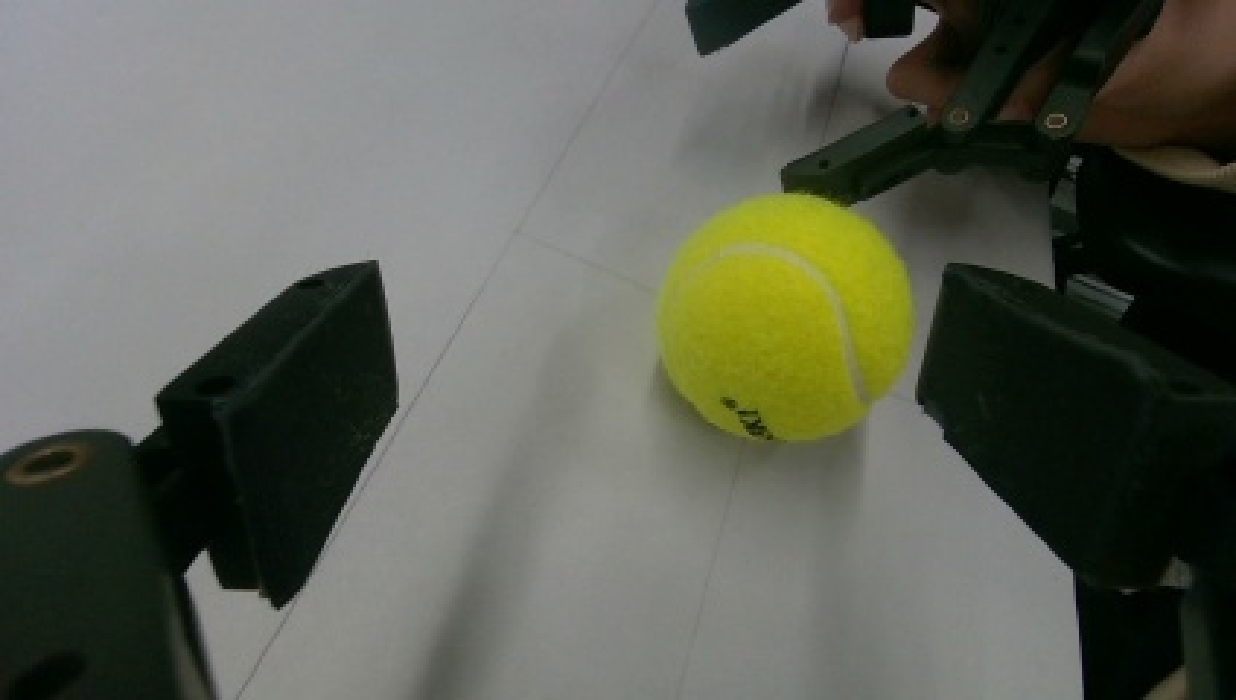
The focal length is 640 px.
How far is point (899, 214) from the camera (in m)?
0.259
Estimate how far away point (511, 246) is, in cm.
20.8
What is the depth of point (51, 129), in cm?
19.2
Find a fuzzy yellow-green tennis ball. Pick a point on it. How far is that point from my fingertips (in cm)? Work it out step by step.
Where the fingertips would meet: at (645, 322), depth ≈ 10.8 cm
Fuzzy yellow-green tennis ball: at (782, 304), depth ≈ 14.3 cm
Forward = object depth - fingertip depth = 14.3 - 10.8 = 3.5 cm
Right of the fingertips ≈ 3.3 cm
Down from the fingertips ≈ -0.6 cm
Total distance = √(forward² + right² + down²) = √(3.5² + 3.3² + (-0.6)²) = 4.8 cm
